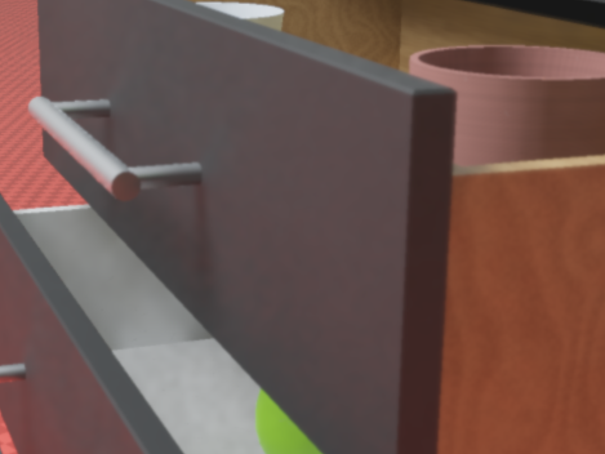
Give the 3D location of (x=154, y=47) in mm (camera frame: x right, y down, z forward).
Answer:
(-59, -72, 512)

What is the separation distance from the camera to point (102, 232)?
77.3 cm

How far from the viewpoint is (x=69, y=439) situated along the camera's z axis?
0.516 meters

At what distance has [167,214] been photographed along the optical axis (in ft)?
1.689

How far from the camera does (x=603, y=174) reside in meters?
0.335

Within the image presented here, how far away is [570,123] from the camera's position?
0.449 meters

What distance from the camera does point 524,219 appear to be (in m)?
0.329

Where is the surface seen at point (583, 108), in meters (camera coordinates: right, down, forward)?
(0.097, -0.041, 0.449)

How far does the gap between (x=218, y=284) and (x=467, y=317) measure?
14.7 centimetres

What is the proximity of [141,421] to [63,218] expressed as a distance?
0.360m

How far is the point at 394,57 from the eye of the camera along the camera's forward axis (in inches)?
32.16

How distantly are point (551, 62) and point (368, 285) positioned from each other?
0.709 ft

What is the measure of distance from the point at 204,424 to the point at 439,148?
41.0 centimetres

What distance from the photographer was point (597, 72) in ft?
1.668

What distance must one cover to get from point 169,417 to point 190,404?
0.068 feet

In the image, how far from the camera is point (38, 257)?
59.3cm

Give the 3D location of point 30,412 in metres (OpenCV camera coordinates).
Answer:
(-0.129, 0.088, 0.604)

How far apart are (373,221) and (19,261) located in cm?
30.2
